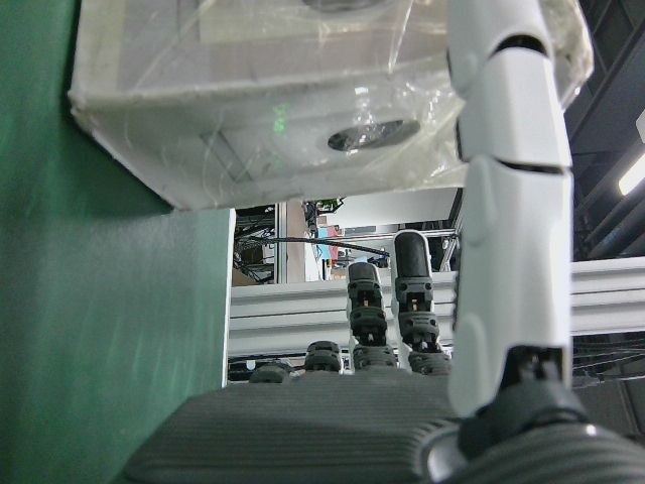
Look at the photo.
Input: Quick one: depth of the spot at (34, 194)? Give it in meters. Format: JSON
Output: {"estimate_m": 0.123}
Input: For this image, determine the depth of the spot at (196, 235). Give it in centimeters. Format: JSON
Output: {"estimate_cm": 25.4}
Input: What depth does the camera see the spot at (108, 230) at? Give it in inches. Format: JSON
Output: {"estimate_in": 6.2}
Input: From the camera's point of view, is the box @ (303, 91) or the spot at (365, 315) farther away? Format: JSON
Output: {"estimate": "spot at (365, 315)"}
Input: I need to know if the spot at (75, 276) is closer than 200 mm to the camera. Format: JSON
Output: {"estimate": true}
